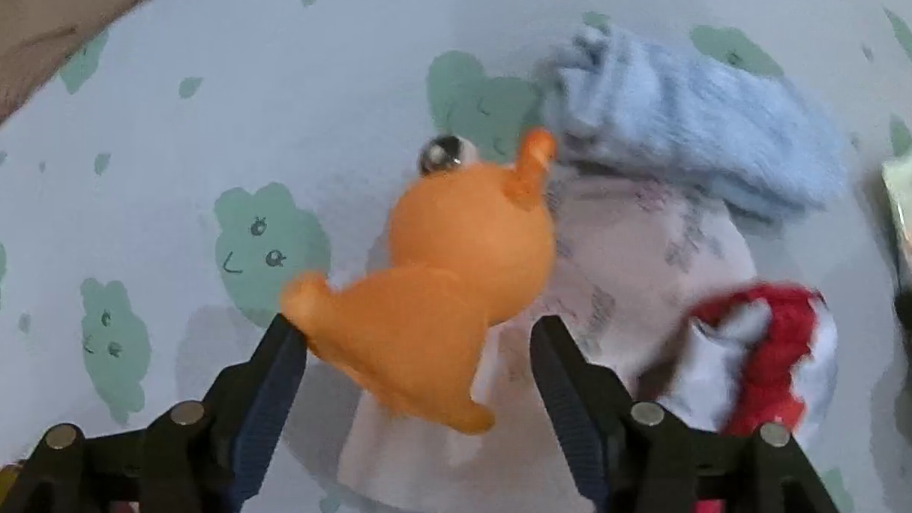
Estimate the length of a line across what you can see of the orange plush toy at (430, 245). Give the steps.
True span ≈ 6.6 cm
Edges: (374, 394), (468, 145)
Span in pixels = √((468 - 374)² + (394 - 145)²) = 266 px
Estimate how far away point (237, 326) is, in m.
0.16
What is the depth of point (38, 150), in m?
0.20
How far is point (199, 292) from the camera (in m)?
0.17
